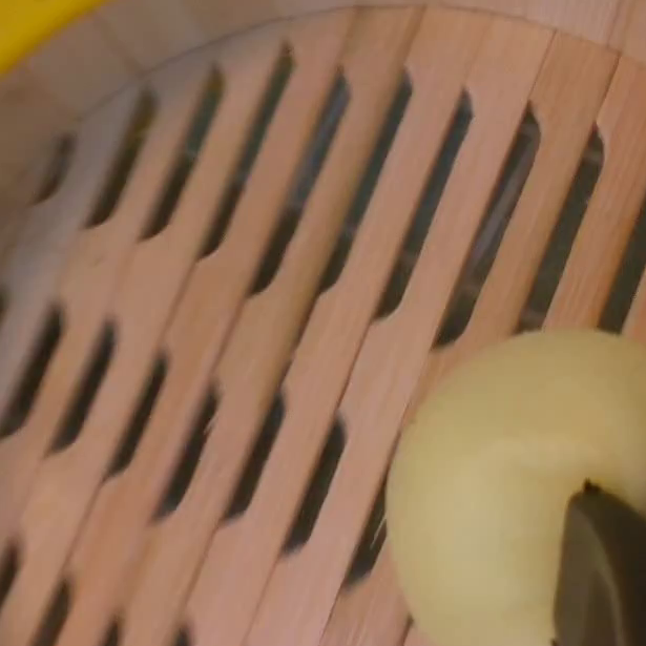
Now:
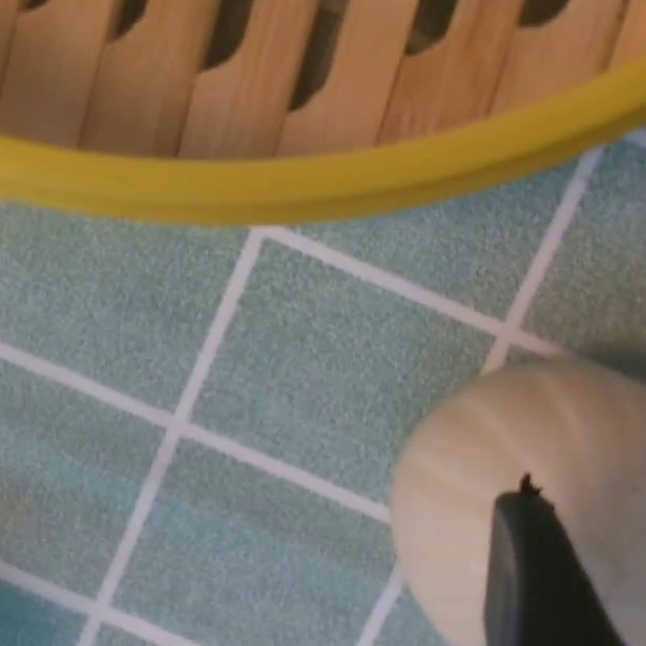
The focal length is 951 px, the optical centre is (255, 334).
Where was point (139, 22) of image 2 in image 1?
out of view
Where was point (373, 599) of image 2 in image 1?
out of view
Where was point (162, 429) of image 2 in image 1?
out of view
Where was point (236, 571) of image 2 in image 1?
out of view
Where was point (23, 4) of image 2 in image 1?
out of view
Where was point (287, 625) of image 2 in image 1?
out of view
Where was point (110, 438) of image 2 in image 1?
out of view
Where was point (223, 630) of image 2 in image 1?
out of view
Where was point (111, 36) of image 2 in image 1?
out of view
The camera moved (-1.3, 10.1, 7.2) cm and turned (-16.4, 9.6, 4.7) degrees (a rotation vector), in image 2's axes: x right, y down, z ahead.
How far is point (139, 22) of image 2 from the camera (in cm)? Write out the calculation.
Same point in image 1: out of view, so can't triangulate
Estimated depth ≈ 14.1 cm
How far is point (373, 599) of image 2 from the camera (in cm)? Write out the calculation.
Same point in image 1: out of view, so can't triangulate
Estimated depth ≈ 17.7 cm
